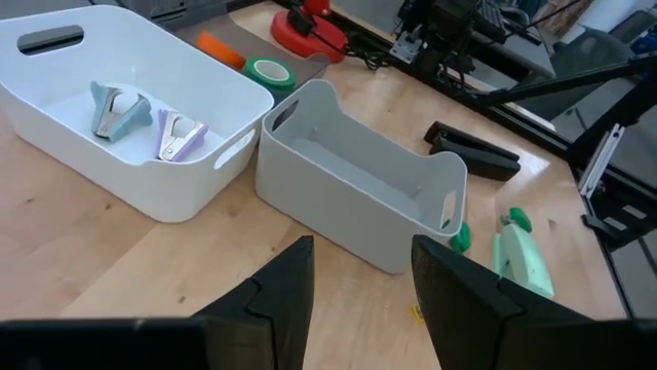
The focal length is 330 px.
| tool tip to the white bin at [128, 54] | 14 inches |
